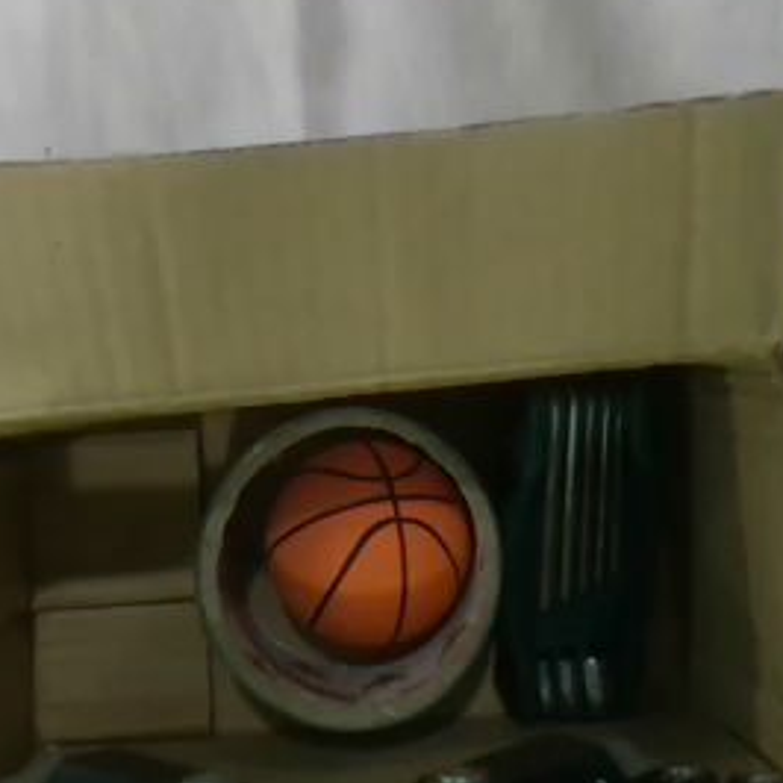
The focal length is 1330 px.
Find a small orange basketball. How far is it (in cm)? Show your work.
Location: (369, 516)
Opposite edges: (369, 440), (369, 652)
Size in pixels = 652 − 440 = 212 px
True size ≈ 6.0 cm
Depth = focal length × true size ÷ size in pixels = 1330 × 6.0 ÷ 212 = 37.6 cm
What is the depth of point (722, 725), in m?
0.381
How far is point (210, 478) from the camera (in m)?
0.413
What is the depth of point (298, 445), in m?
0.372
